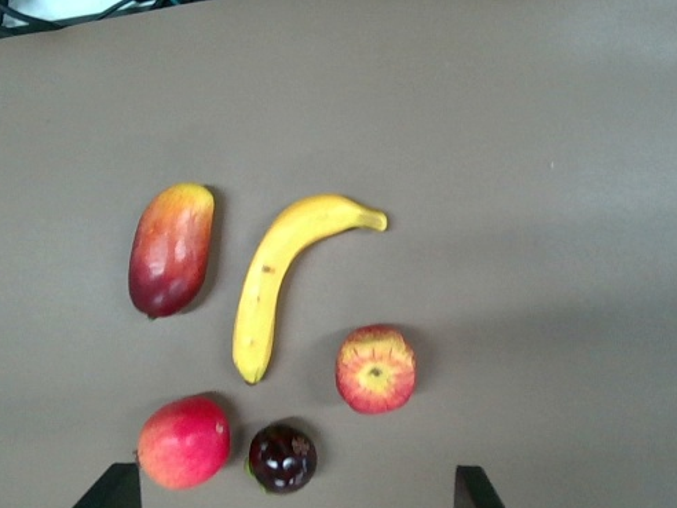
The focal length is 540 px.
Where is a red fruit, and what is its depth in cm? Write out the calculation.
Position in the image: (183, 446)
Edge pixels: (151, 477), (220, 408)
Span in pixels = √((220 − 151)² + (477 − 408)²) = 98 px
Real span ≈ 8.0 cm
Distance from the camera = focal length × real span / span in pixels = 540 × 8.0 / 98 = 44.1 cm
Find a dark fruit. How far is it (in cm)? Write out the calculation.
Position in the image: (281, 460)
Edge pixels: (256, 434), (306, 483)
Span in pixels = √((306 − 256)² + (483 − 434)²) = 70 px
Real span ≈ 6.0 cm
Distance from the camera = focal length × real span / span in pixels = 540 × 6.0 / 70 = 46.3 cm
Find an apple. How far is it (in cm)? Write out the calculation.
Position in the image: (376, 360)
Edge pixels: (375, 324), (375, 413)
Span in pixels = 413 − 324 = 89 px
Real span ≈ 7.6 cm
Distance from the camera = focal length × real span / span in pixels = 540 × 7.6 / 89 = 46.1 cm
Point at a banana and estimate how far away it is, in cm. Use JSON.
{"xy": [313, 219], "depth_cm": 45.5}
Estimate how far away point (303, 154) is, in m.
0.484
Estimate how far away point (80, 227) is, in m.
0.503
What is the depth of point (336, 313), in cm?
49.2
